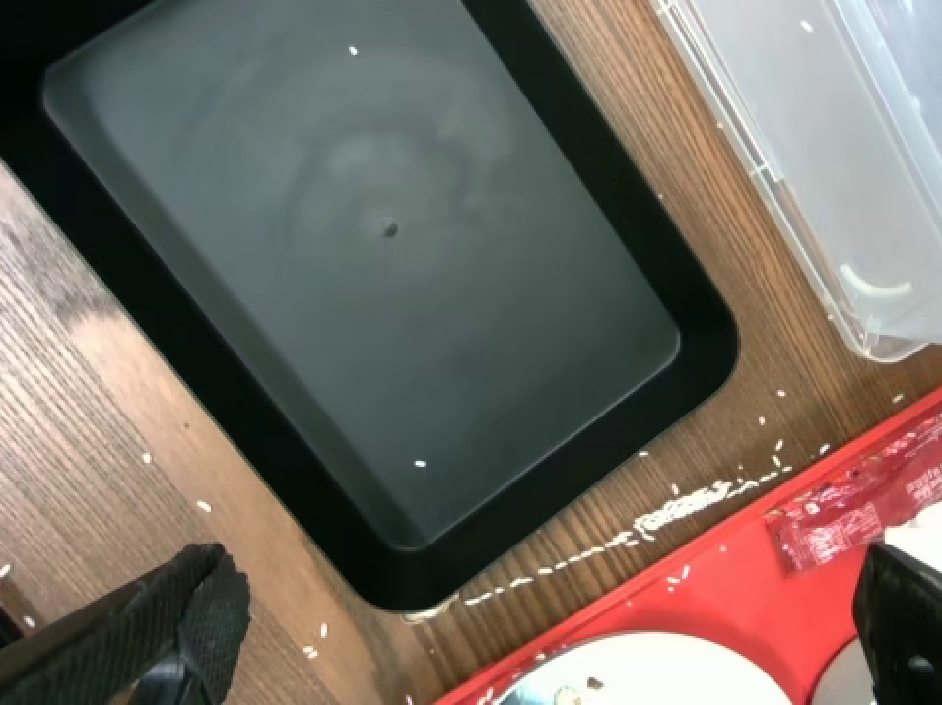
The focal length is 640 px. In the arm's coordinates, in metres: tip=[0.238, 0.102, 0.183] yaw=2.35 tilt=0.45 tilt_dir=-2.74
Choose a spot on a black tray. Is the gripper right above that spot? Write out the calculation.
Black tray: at (393, 272)
Spot straight below the gripper: (471, 408)
Error right in the picture ≈ -0.034 m
Error up in the picture ≈ 0.061 m
Picture right, in the arm's axes = (cos(yaw), sin(yaw)) = (cos(2.35), sin(2.35)) = (-0.703, 0.711)
Picture up, in the arm's axes = (-sin(yaw), cos(yaw)) = (-0.711, -0.703)
Move = error right * picture right + error up * picture up = -0.034 * (-0.703, 0.711) + 0.061 * (-0.711, -0.703) = (-0.019, -0.067) m
Target = tip + move = (0.238, 0.102) + (-0.019, -0.067) = (0.219, 0.035) m
Distance to move = sqrt((-0.019)^2 + (-0.067)^2) = 0.070 m
Lined up (within 0.02 m)? 0.070 >= 0.02, so no
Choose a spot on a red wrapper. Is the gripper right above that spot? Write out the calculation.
Red wrapper: at (887, 497)
Spot straight below the gripper: (471, 408)
Error right in the picture ≈ 0.201 m
Error up in the picture ≈ -0.044 m
Picture right, in the arm's axes = (cos(yaw), sin(yaw)) = (cos(2.35), sin(2.35)) = (-0.703, 0.711)
Picture up, in the arm's axes = (-sin(yaw), cos(yaw)) = (-0.711, -0.703)
Move = error right * picture right + error up * picture up = 0.201 * (-0.703, 0.711) + (-0.044) * (-0.711, -0.703) = (-0.110, 0.174) m
Target = tip + move = (0.238, 0.102) + (-0.110, 0.174) = (0.128, 0.276) m
Distance to move = sqrt((-0.110)^2 + 0.174^2) = 0.206 m
Lined up (within 0.02 m)? 0.206 >= 0.02, so no
